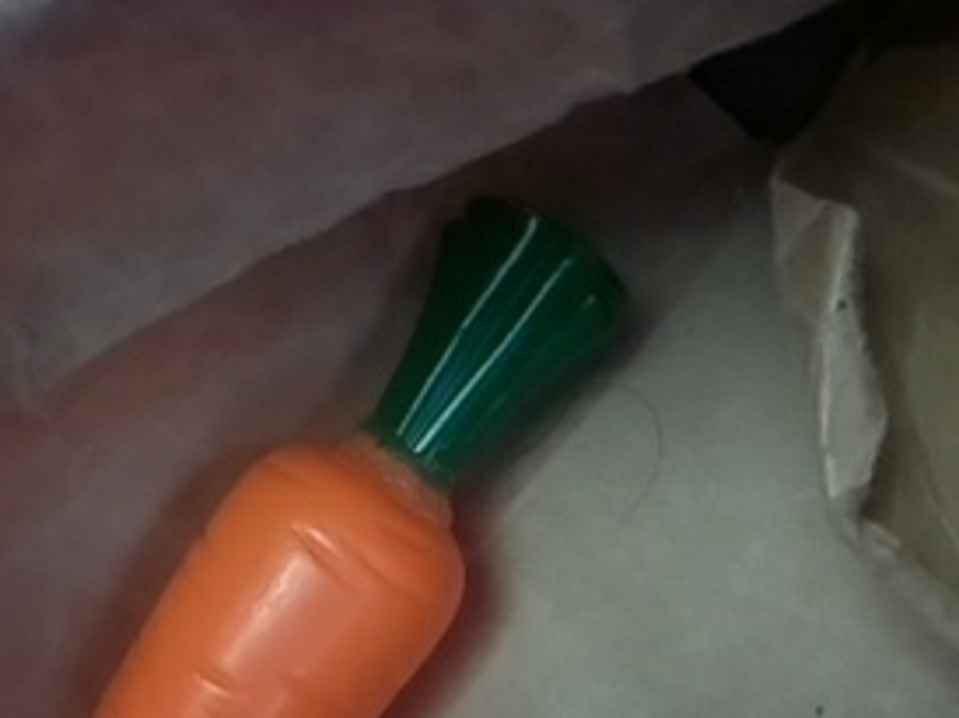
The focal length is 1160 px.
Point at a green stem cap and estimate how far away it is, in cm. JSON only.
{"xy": [519, 306], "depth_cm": 12.8}
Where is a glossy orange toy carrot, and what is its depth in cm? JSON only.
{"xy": [320, 586], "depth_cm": 12.4}
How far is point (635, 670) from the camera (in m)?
0.135
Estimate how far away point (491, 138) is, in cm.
10.4
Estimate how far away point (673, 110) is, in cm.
14.0
